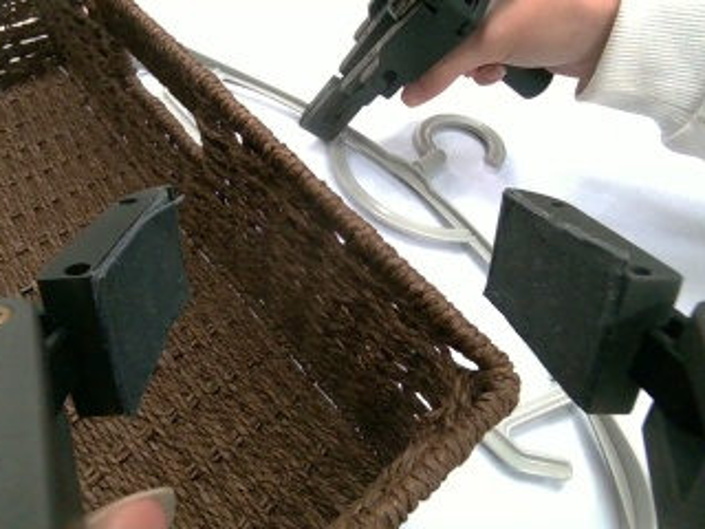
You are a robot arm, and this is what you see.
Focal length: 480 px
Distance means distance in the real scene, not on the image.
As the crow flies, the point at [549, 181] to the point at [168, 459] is 29.8 cm.
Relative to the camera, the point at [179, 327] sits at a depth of 23.7 cm.
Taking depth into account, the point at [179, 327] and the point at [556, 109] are 33.8 cm apart.
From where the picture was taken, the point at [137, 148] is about 28.1 cm away.
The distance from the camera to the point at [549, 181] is 34.7 cm.
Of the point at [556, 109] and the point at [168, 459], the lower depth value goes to the point at [168, 459].
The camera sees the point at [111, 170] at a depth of 28.8 cm.
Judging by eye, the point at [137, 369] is 8.4 cm from the camera.
